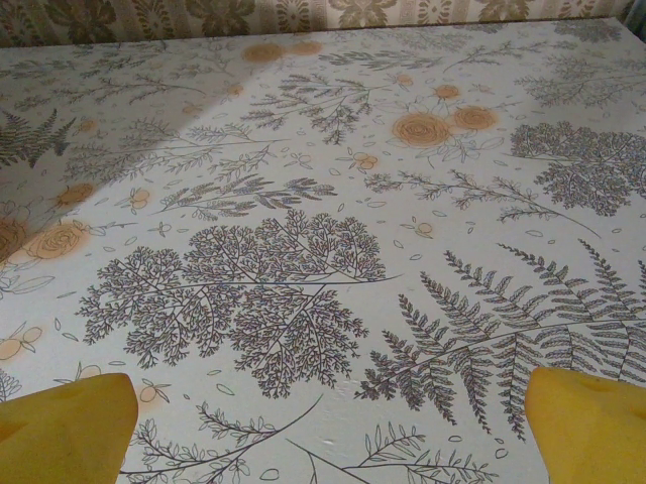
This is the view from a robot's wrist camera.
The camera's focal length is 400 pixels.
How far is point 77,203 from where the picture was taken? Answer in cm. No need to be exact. Approx. 25 cm
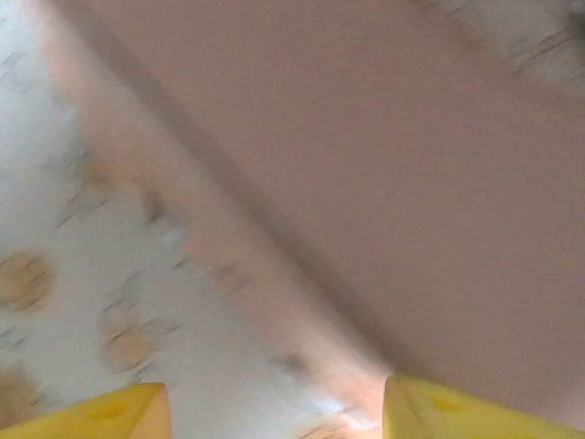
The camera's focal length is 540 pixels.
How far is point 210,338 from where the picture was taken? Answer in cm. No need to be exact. Approx. 17 cm
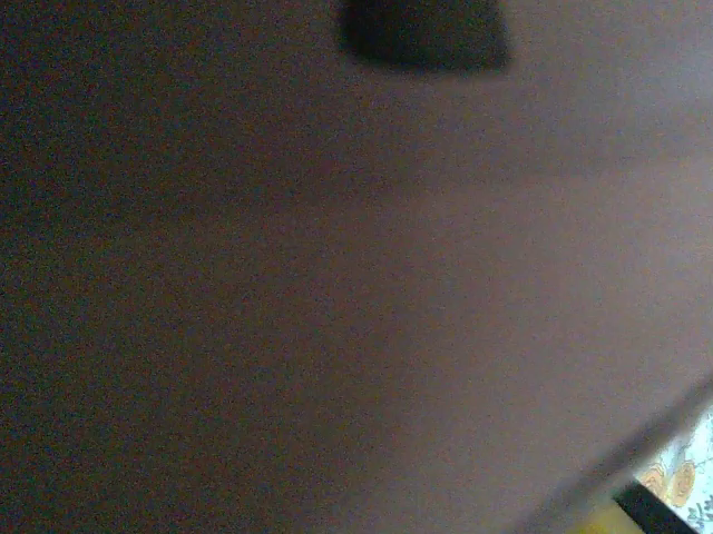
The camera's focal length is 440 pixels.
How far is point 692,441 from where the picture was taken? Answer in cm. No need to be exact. Approx. 24 cm
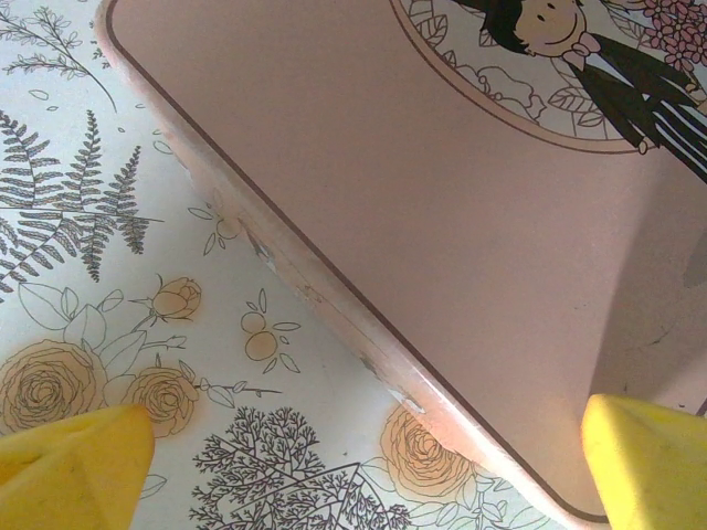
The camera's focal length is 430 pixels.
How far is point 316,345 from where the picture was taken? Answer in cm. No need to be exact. Approx. 18 cm
